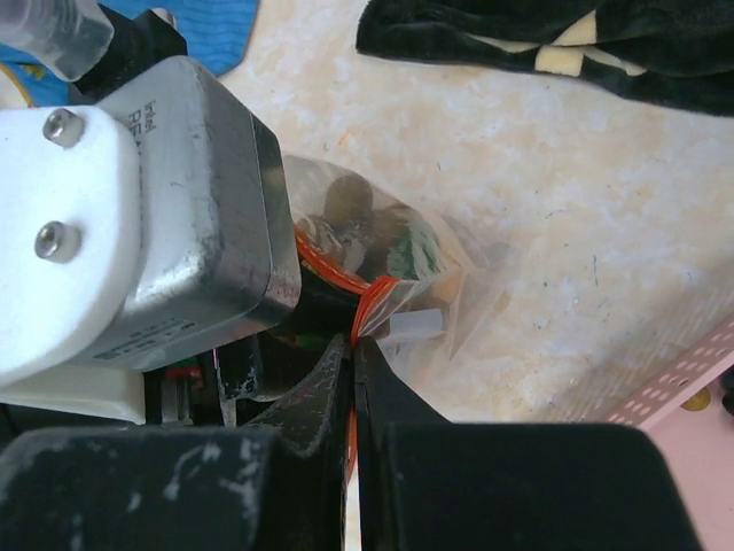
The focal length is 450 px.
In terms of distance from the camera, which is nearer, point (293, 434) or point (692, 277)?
point (293, 434)

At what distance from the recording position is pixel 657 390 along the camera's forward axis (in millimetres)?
301

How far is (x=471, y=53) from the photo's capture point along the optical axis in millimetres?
380

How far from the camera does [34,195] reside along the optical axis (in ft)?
0.219

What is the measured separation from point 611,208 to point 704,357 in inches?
5.00

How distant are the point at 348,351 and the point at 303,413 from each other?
0.044 meters

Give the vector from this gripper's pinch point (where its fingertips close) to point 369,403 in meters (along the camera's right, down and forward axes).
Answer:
(0.004, 0.004, -0.061)

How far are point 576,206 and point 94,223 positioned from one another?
0.366 metres

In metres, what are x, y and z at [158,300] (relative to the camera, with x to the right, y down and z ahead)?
(-0.029, 0.003, 0.062)

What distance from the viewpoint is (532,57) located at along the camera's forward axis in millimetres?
365

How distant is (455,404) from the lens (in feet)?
1.196

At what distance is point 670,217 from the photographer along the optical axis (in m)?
0.343

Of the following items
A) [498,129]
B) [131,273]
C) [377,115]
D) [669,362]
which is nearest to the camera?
[131,273]

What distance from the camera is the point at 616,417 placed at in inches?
12.26

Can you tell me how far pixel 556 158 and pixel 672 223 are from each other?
0.100m

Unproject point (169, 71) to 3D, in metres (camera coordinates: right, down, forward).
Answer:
(-0.030, -0.032, 0.068)

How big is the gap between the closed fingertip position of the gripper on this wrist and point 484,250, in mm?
249

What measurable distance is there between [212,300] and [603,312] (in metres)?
0.350

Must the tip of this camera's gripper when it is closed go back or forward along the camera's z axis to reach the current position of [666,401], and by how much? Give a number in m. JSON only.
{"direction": "forward", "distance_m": 0.120}

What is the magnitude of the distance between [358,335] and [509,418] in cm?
26.3

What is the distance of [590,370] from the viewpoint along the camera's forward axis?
34.5 cm

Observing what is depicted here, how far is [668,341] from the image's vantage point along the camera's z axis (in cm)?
33.5

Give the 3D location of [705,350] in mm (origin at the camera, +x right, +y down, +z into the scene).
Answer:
(230, 48, 302)

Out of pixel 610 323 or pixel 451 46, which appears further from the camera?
pixel 451 46

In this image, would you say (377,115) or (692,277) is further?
(377,115)

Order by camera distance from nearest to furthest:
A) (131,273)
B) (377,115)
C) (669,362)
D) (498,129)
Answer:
(131,273) → (669,362) → (498,129) → (377,115)

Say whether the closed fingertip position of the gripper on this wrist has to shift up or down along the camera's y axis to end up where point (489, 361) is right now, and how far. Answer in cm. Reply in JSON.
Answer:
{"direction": "down", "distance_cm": 4.6}
